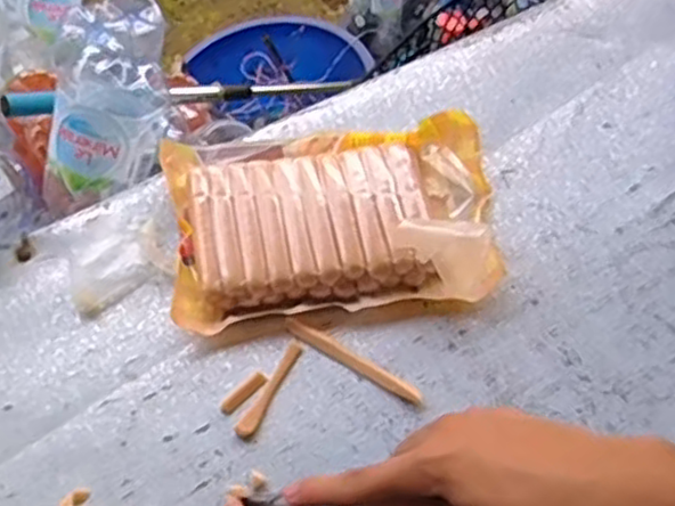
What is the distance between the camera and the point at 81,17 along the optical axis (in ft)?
2.146

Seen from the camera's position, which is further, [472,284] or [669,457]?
[472,284]

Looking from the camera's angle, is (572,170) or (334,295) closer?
(334,295)

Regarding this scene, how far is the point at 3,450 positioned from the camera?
46.7cm

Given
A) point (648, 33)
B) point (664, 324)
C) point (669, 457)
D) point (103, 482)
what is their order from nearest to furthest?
point (669, 457)
point (103, 482)
point (664, 324)
point (648, 33)

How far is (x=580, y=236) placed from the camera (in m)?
0.533

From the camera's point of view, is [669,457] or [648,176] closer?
[669,457]

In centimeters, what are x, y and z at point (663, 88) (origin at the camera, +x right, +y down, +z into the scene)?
(24.3, -12.3, 59.3)

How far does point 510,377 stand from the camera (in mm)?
483

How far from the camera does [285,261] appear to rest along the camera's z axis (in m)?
0.497

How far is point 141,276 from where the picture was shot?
0.518m

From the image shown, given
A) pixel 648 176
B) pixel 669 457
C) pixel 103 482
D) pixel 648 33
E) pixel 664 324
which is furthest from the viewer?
pixel 648 33

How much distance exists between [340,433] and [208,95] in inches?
14.18

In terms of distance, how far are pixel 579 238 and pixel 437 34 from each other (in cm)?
41.8

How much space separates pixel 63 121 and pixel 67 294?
4.77 inches

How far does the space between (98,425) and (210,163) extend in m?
0.189

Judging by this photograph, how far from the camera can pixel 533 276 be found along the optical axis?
51.9 centimetres

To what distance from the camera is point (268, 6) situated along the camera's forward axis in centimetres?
191.2

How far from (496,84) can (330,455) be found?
301mm

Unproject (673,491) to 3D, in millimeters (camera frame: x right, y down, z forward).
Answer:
(151, 107, 358)

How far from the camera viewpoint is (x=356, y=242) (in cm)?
50.1

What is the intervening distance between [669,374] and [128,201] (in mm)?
370

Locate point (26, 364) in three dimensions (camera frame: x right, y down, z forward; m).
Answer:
(-0.197, 0.070, 0.494)
